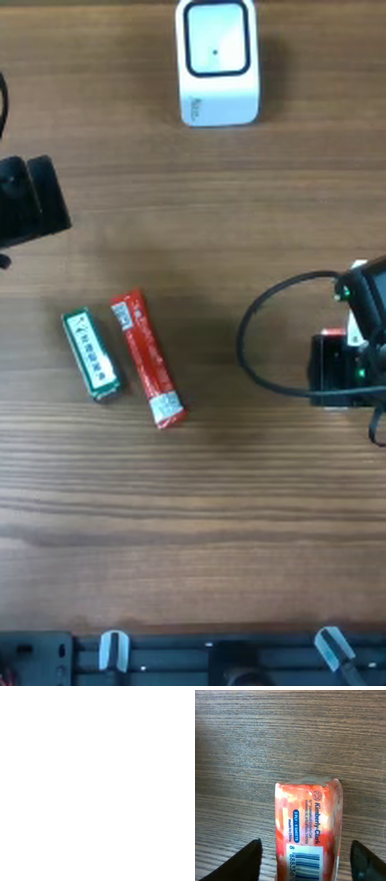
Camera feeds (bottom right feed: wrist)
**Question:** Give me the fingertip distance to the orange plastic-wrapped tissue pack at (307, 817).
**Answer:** It's 3.2 centimetres.

